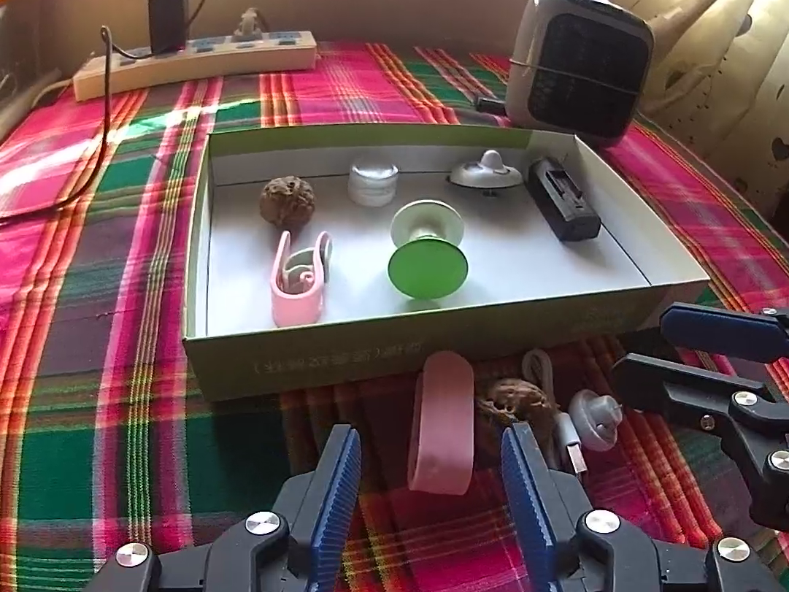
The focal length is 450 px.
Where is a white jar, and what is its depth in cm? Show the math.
Pixel: (371, 182)
Edge pixels: (347, 182), (396, 186)
Apparent size = √((396 - 347)² + (186 - 182)²) = 49 px
Real size ≈ 2.7 cm
Depth = focal length · real size / apparent size = 450 · 2.7 / 49 = 24.8 cm
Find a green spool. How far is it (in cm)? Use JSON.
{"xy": [427, 249], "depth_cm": 17.9}
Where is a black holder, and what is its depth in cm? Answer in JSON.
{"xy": [565, 198], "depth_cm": 25.1}
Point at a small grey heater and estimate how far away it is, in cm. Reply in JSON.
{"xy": [579, 63], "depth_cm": 30.1}
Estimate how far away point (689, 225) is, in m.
0.31
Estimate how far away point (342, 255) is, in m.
0.21
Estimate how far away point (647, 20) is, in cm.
49.2
